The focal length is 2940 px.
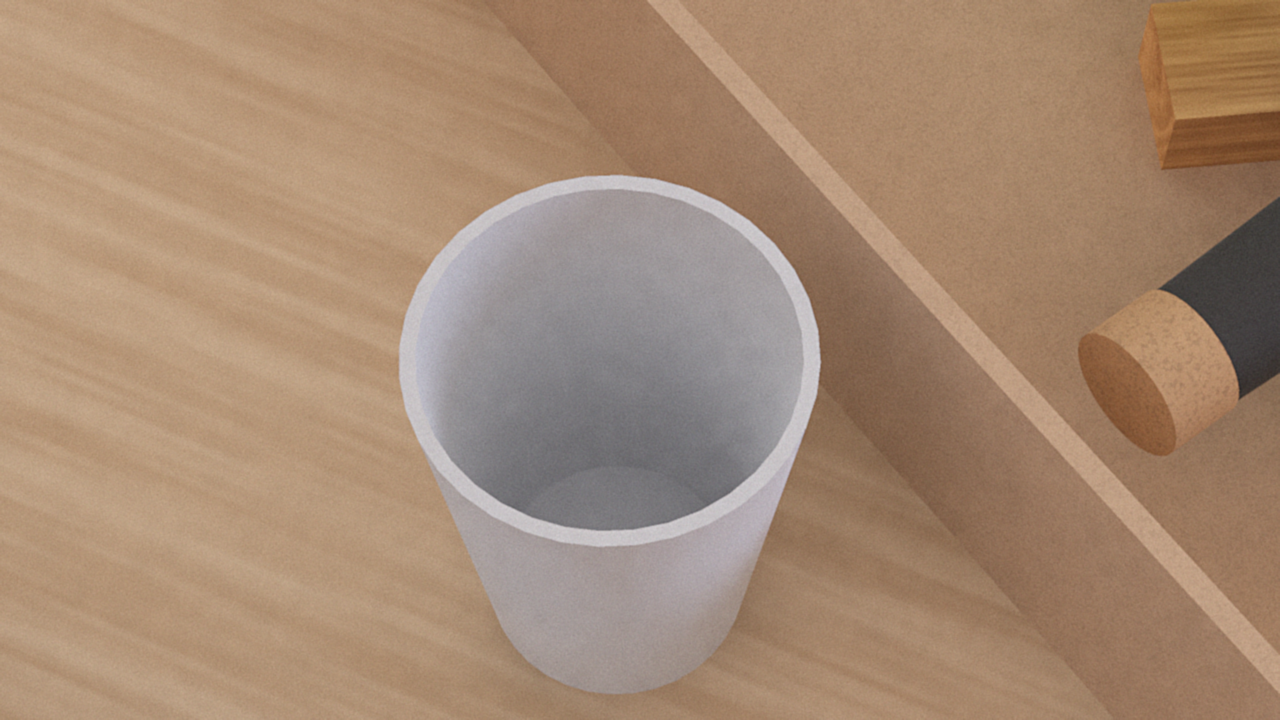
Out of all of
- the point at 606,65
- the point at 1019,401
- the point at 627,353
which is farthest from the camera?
the point at 606,65

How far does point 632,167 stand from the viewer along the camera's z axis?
678mm

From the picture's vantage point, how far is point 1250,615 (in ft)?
2.04

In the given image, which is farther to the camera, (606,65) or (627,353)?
(606,65)

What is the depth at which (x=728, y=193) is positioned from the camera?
63.4 centimetres

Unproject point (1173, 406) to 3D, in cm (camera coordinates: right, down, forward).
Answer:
(10.7, 0.9, 59.2)

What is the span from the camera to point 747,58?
69.0 centimetres

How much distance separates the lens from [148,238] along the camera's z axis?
0.67m

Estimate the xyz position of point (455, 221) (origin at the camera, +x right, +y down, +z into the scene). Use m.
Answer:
(-0.042, -0.032, 0.673)

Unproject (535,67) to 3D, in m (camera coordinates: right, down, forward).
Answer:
(-0.025, -0.069, 0.693)

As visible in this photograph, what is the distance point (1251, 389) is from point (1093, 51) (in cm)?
11.7

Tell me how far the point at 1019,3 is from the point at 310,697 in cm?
23.6

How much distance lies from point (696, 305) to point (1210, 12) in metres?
0.16

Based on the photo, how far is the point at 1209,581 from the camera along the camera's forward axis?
0.55 metres

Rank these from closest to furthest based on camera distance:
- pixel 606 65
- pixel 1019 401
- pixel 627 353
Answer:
1. pixel 1019 401
2. pixel 627 353
3. pixel 606 65

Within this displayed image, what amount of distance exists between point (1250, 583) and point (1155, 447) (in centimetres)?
4.2

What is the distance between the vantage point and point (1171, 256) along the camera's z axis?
66.4 centimetres

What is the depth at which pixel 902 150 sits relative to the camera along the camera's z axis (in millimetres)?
678

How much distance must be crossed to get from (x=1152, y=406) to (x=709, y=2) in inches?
6.44

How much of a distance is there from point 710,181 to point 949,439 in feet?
0.27

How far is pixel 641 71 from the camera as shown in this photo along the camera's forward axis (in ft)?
2.09
